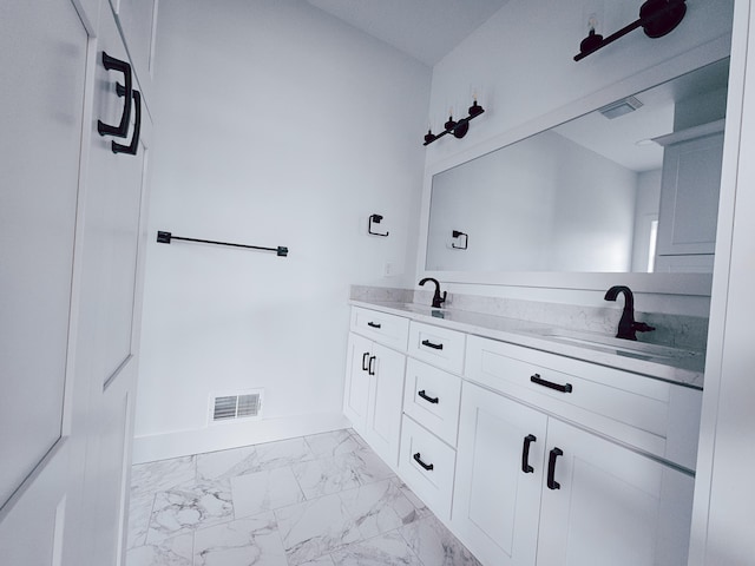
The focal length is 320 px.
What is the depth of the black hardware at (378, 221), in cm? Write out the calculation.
Edges: (378, 214), (378, 236)
Actual size ≈ 16.0 cm
Apparent size = 236 - 214 = 22 px
Distance from the camera = focal length * actual size / apparent size = 320 * 16.0 / 22 = 232.7 cm
